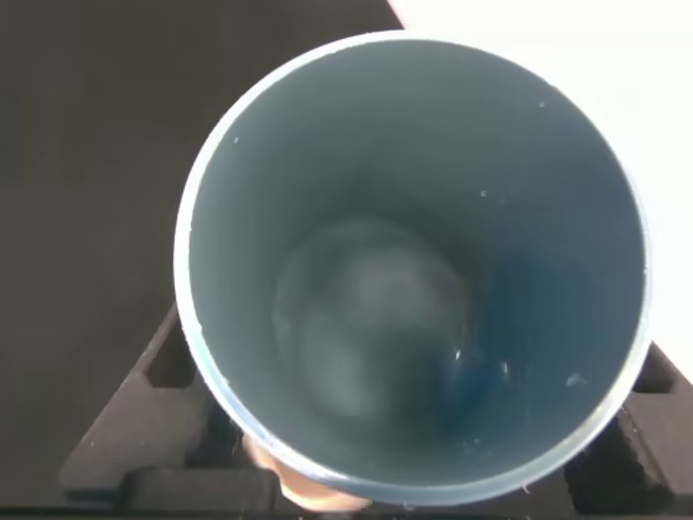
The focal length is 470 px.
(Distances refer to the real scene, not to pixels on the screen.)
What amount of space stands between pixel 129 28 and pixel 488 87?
0.925ft

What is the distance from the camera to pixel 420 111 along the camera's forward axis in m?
0.092

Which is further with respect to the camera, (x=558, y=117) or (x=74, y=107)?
(x=74, y=107)

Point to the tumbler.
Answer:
[413,275]

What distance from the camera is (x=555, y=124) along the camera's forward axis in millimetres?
79

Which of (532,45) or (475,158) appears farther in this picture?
(532,45)

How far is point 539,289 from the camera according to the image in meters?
0.101

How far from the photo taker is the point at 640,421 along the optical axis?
0.073 m

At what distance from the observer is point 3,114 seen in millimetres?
255

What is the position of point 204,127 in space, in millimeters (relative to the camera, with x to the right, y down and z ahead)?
(-91, -85, 304)

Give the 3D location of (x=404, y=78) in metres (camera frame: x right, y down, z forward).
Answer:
(0.011, -0.032, 0.084)

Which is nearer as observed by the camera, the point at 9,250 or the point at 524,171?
the point at 524,171

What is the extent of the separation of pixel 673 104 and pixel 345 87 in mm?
410

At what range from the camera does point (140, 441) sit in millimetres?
71

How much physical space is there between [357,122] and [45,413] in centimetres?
25.6

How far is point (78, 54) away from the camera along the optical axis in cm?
27.4

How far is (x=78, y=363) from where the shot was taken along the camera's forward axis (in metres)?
0.263
